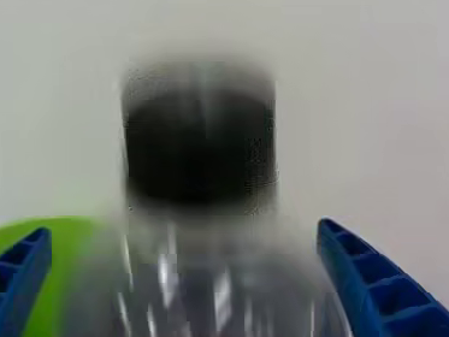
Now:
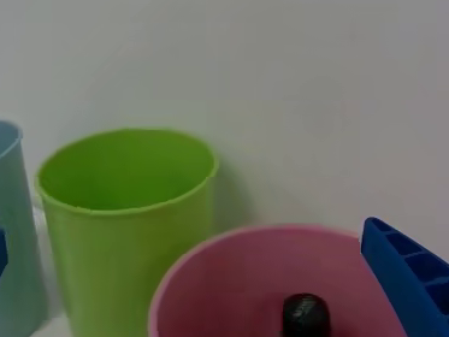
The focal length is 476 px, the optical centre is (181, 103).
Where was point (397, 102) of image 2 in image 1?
[348, 194]
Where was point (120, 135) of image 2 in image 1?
[28, 221]
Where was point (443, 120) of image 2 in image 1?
[405, 218]
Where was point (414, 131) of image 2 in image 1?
[370, 229]
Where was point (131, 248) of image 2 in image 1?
out of view
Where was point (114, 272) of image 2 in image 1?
out of view
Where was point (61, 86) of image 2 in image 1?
out of view
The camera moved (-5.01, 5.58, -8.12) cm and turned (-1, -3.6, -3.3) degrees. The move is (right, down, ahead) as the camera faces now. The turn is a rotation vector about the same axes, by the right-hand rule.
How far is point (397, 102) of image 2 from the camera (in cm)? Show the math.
In image 1: (348, 194)
Lens distortion: small
Corrected for the turn = (348, 194) rotated by (1, 3.6, 3.3) degrees = (376, 198)
Shift in y = 198 - 102 = 96 px
Pixels from centre = 198 - 103 = 95 px
Depth = (focal length * move down - pixels from centre * move ahead) / shift = (476 * 5.58 - 95 * (-8.12)) / 96 = (2656.08 - (-771.4)) / 96 = 3427.48 / 96 = 35.7 cm
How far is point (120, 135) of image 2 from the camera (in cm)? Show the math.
In image 1: (28, 221)
Lens distortion: small
Corrected for the turn = (28, 221) rotated by (1, 3.6, 3.3) degrees = (55, 202)
Shift in y = 202 - 135 = 67 px
Pixels from centre = 202 - 103 = 99 px
Depth = (focal length * move down - pixels from centre * move ahead) / shift = (476 * 5.58 - 99 * (-8.12)) / 67 = (2656.08 - (-803.88)) / 67 = 3459.96 / 67 = 51.6 cm
